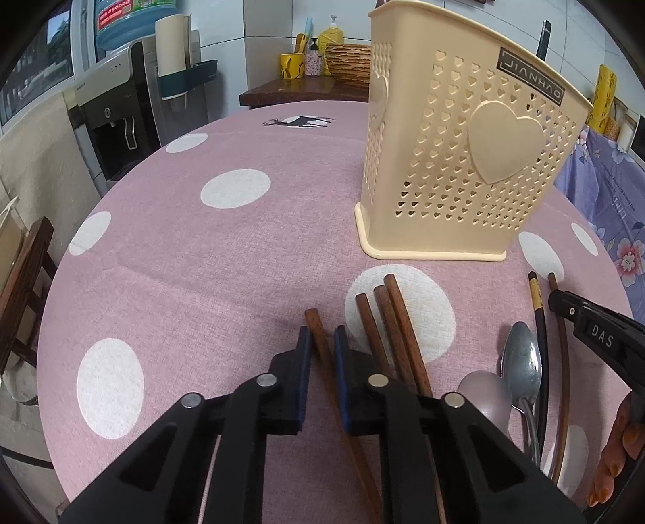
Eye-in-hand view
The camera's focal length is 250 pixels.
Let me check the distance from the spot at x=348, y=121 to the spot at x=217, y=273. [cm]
33.2
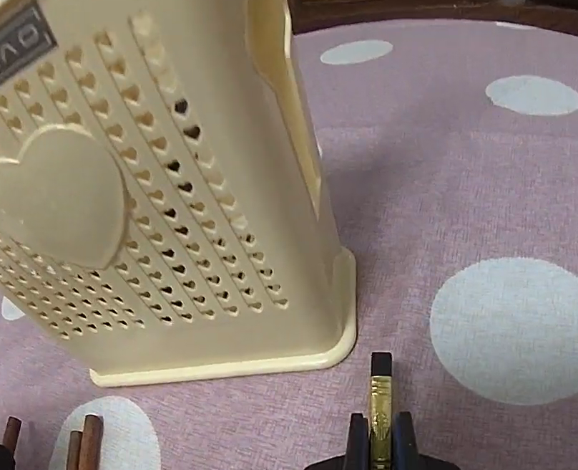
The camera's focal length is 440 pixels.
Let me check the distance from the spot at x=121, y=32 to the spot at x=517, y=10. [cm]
53.4
